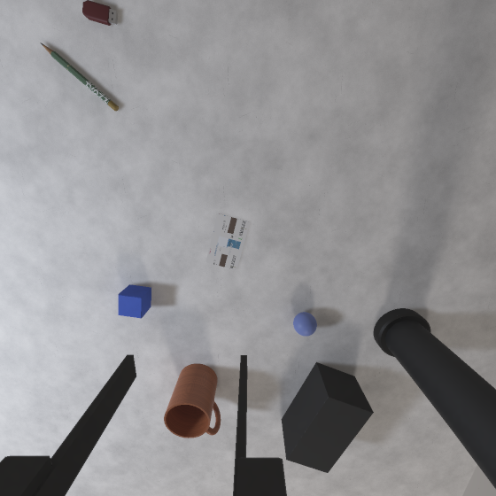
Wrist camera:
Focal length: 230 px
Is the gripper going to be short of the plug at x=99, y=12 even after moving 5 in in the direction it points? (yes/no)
Yes.

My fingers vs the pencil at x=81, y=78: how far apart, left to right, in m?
Left by 0.197 m.

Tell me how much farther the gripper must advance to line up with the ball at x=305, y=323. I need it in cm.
24.0 cm.

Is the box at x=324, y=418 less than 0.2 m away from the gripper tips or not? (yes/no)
No.

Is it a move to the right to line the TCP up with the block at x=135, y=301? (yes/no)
No.

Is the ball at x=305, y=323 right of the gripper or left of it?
Right.

